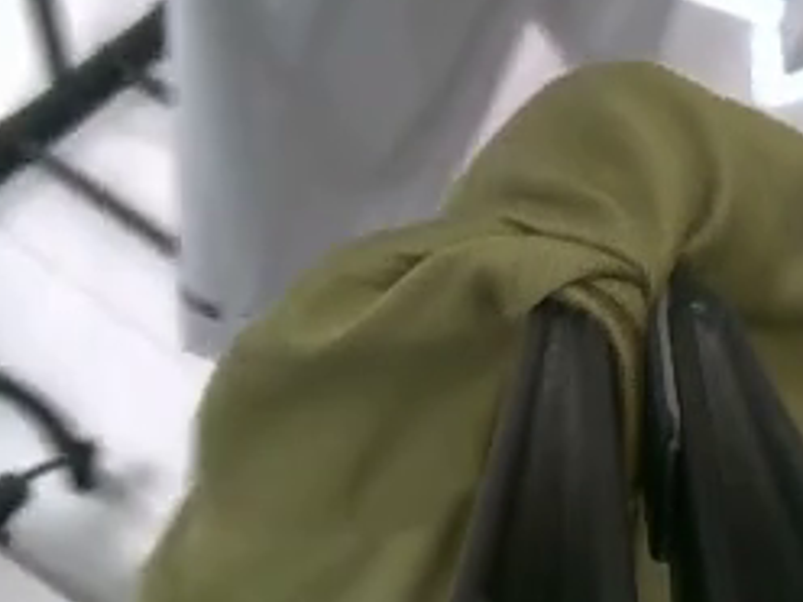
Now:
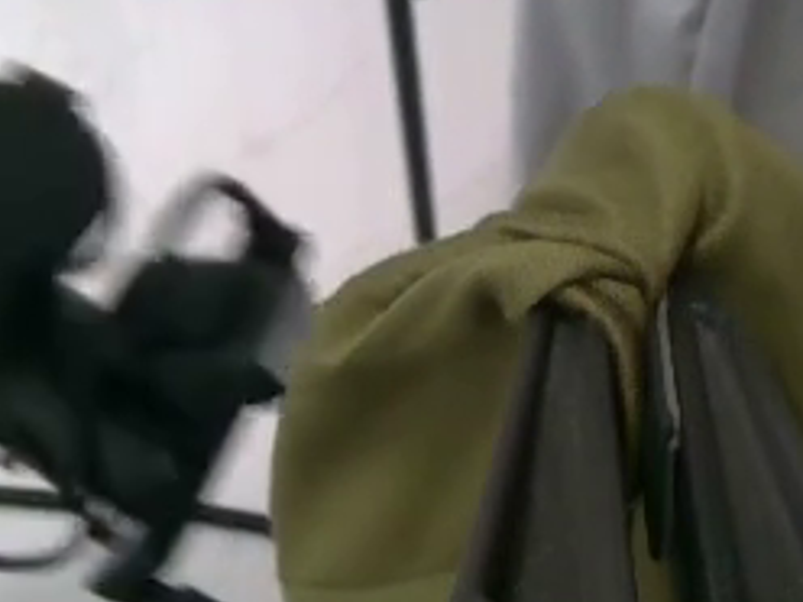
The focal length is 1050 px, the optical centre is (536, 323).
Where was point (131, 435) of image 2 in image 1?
moved
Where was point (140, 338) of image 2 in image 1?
moved
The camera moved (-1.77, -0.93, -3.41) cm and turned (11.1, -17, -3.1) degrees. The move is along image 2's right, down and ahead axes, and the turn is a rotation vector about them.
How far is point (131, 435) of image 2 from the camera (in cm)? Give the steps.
In image 1: it moved, so can't triangulate
Estimated depth: about 32.3 cm
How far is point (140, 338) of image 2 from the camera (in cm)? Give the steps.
In image 1: it moved, so can't triangulate
Estimated depth: about 33.6 cm
